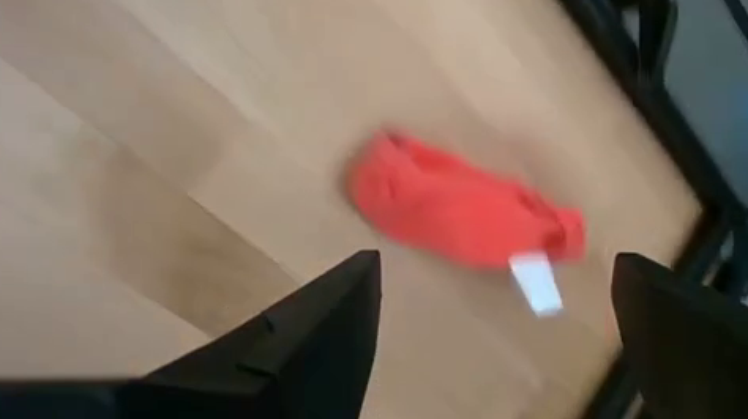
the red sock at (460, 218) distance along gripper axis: 0.175 m
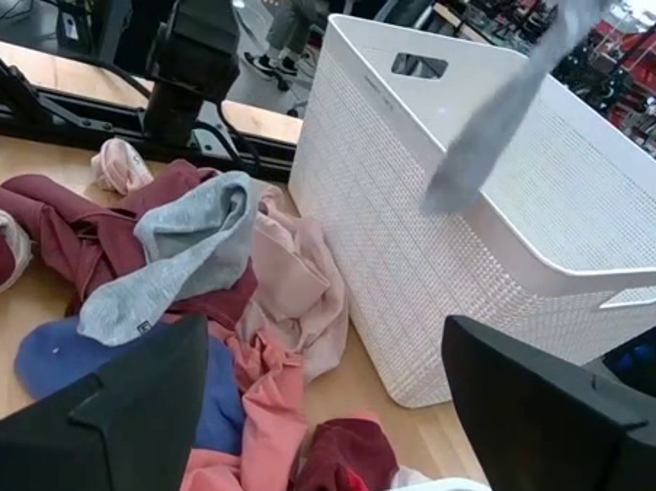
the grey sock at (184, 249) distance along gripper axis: 0.230 m
